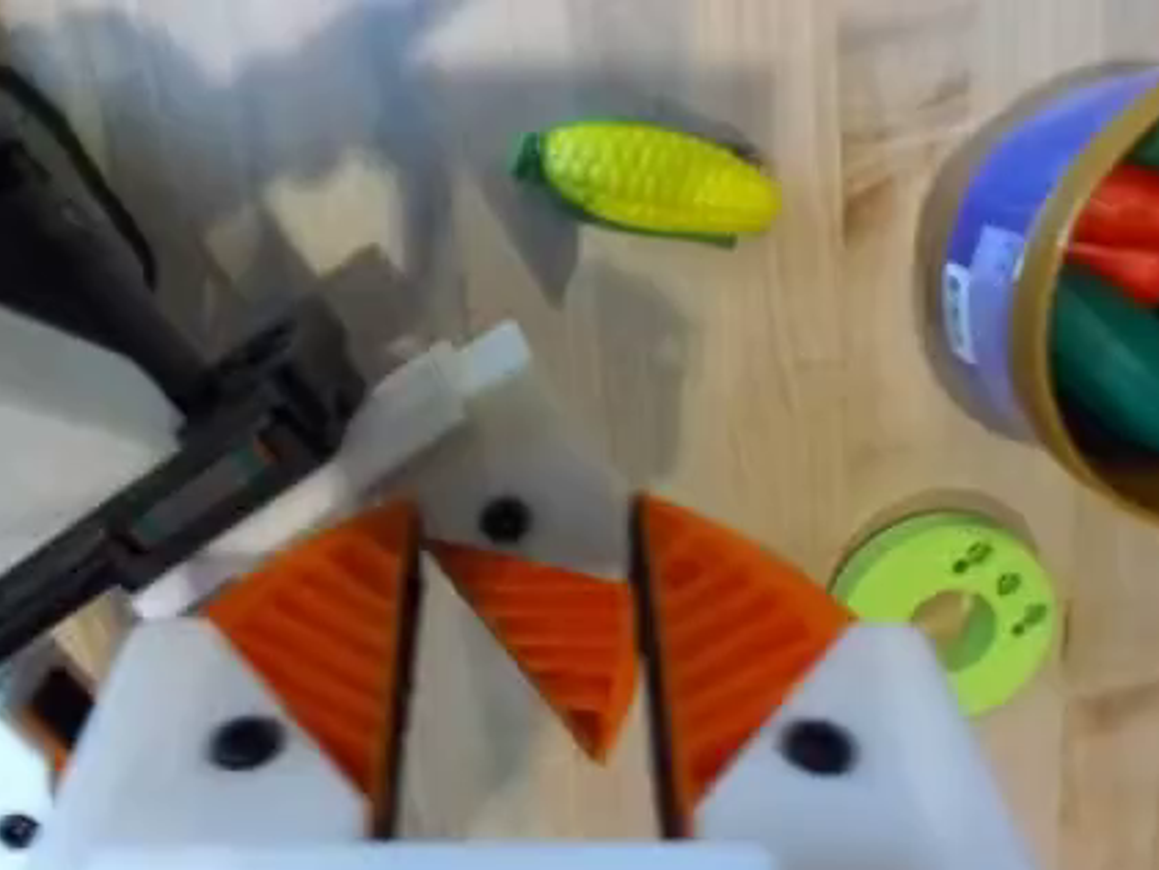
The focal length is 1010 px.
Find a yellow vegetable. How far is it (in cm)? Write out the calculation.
Position in the image: (648, 180)
Edges: (514, 156), (780, 201)
Span in pixels = √((780 - 514)² + (201 - 156)²) = 270 px
Actual span ≈ 9.0 cm
Depth = focal length × actual span / span in pixels = 1010 × 9.0 / 270 = 33.7 cm
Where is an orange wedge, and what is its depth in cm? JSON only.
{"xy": [546, 648], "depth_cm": 21.6}
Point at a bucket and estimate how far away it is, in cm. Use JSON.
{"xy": [992, 276], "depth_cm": 30.2}
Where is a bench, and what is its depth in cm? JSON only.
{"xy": [857, 414], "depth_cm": 38.6}
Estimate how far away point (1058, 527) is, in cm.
40.7
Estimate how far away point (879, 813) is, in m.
0.113
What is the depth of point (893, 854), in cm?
10.9
